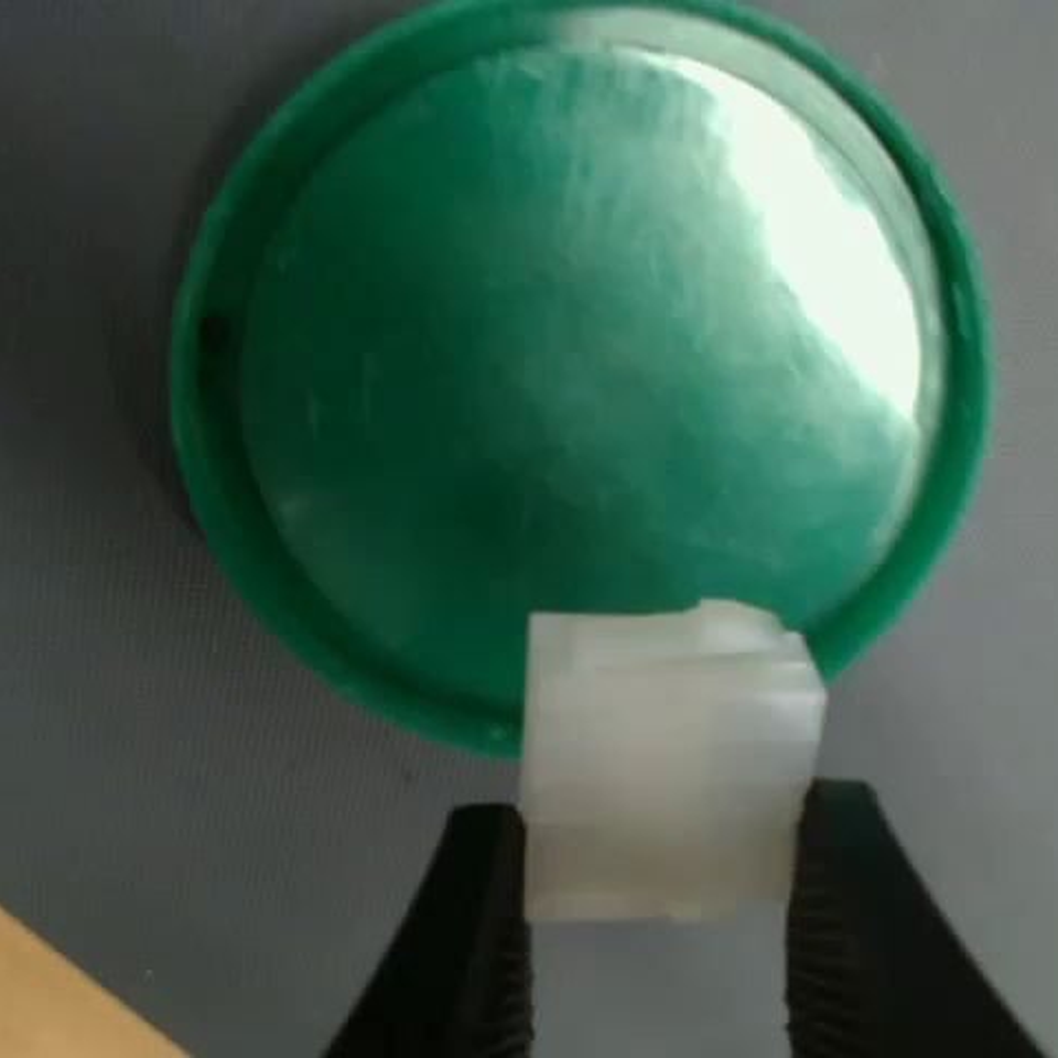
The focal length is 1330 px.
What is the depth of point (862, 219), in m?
0.14
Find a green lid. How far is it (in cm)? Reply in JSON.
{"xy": [583, 303], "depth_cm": 14.2}
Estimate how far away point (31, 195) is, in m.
0.14
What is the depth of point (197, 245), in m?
0.14
